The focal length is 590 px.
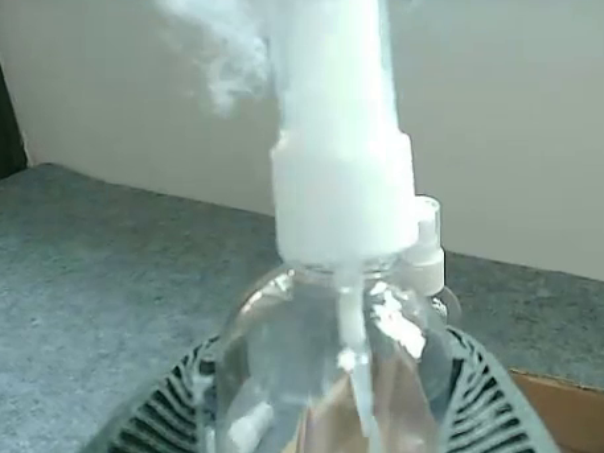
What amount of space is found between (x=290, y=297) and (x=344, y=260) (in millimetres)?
13

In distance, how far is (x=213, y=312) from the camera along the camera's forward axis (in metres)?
0.445

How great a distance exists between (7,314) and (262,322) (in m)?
0.422

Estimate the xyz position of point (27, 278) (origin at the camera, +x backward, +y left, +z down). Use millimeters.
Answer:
(-516, 226, 43)

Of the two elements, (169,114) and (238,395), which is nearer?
(238,395)

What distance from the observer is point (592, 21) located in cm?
36.9

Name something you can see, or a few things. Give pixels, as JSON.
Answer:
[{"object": "clear round plastic bottle", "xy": [313, 424]}]

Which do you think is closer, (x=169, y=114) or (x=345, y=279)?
(x=345, y=279)

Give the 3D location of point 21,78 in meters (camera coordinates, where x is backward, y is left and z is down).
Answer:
(-0.709, 0.316, -0.168)

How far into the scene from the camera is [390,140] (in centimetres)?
9.6

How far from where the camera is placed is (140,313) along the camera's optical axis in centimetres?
45.2

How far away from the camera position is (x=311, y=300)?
0.102m

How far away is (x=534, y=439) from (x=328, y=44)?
0.220 feet

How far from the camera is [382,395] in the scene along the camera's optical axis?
10.0 centimetres

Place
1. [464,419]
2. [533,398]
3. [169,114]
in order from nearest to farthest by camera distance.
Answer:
[464,419] < [533,398] < [169,114]

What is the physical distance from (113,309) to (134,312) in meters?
0.017

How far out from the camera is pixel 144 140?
64.3 cm

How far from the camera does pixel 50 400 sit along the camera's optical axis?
1.230ft
